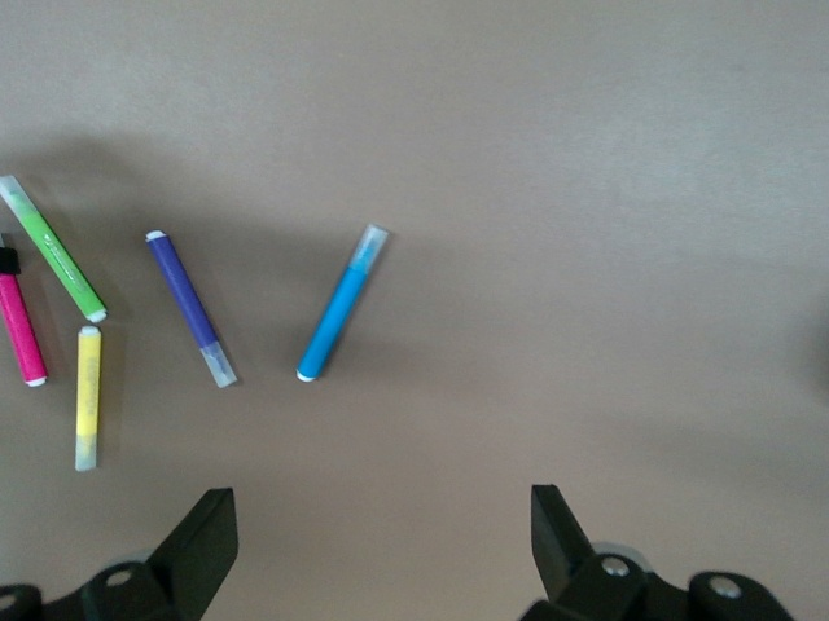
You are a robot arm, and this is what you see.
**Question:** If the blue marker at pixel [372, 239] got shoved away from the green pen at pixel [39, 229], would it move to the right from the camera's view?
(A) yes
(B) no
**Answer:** (A)

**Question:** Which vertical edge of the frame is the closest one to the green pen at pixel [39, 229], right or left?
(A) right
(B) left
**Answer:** (B)

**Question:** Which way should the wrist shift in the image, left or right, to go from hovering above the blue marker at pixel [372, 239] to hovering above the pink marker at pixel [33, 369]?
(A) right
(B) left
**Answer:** (B)

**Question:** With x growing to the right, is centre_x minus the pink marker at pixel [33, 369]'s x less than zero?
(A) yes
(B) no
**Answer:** (B)

